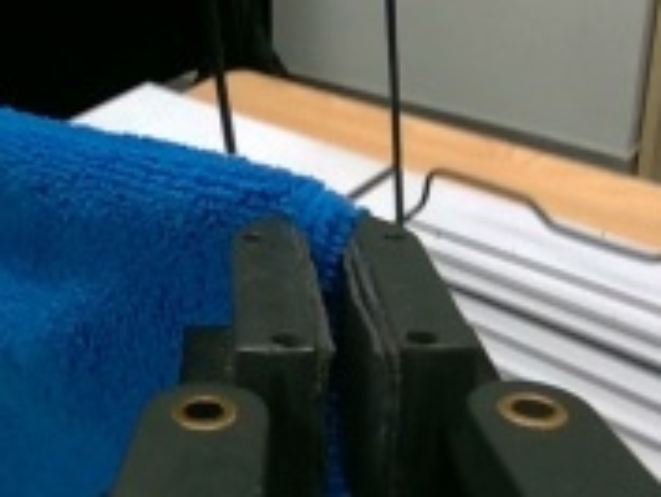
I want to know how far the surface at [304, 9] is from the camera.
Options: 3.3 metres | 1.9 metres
1.9 metres

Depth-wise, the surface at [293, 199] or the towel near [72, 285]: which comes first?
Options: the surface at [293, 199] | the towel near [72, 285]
the surface at [293, 199]

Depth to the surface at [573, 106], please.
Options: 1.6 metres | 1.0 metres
1.6 metres

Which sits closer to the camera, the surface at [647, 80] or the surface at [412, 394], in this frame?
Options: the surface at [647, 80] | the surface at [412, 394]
the surface at [412, 394]

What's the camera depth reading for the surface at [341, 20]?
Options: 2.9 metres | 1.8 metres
1.8 metres

